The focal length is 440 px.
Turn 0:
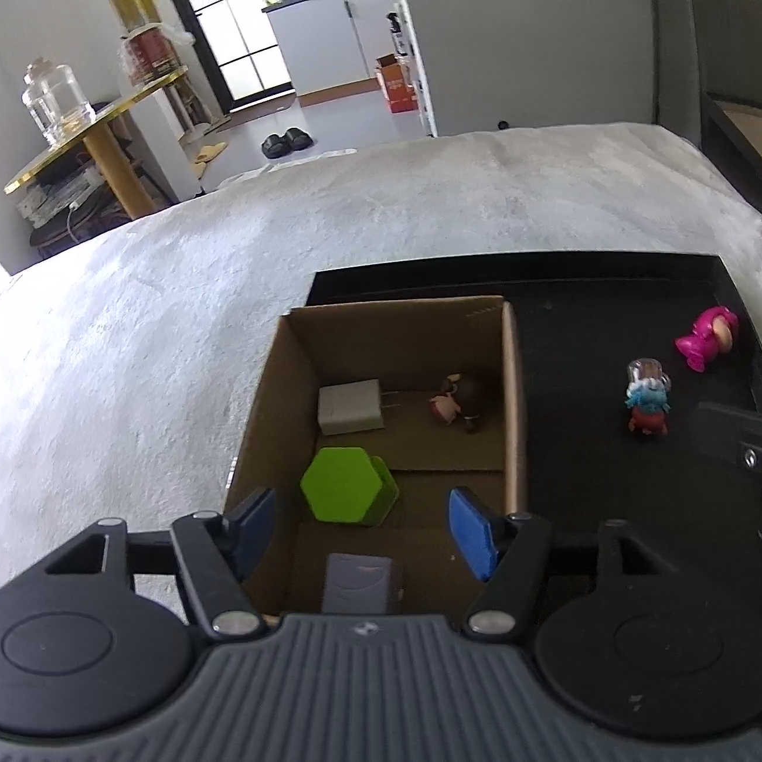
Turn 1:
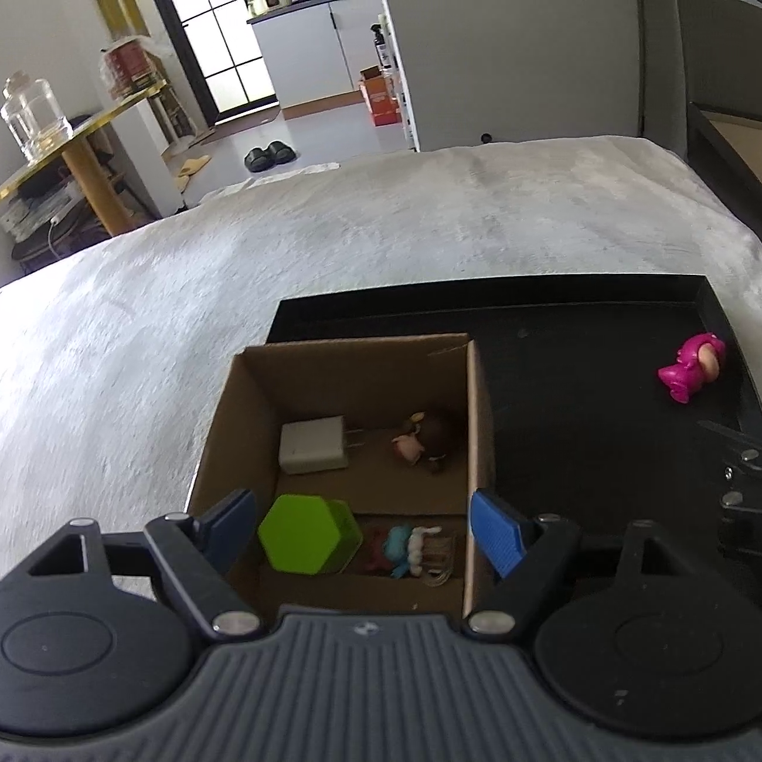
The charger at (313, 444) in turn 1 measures 4.6 cm across.
